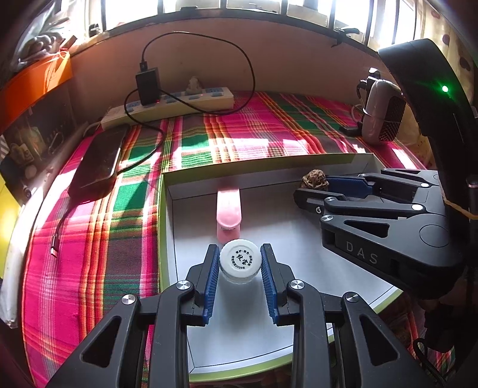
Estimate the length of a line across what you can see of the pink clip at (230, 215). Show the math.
Actual size ≈ 1.7 cm
Opposite edges: (216, 216), (241, 215)
Size in the image = √((241 − 216)² + (216 − 215)²) = 25 px
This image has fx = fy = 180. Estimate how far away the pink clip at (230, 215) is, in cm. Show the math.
Distance = focal length × actual size ÷ size in the image = 180 × 1.7 ÷ 25 = 12.2 cm
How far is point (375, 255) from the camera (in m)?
0.061
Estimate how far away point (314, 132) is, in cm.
26.8
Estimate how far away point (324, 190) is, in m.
0.153
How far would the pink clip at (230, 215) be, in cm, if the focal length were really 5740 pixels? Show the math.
Distance = focal length × actual size ÷ size in the image = 5740 × 1.7 ÷ 25 = 390.3 cm
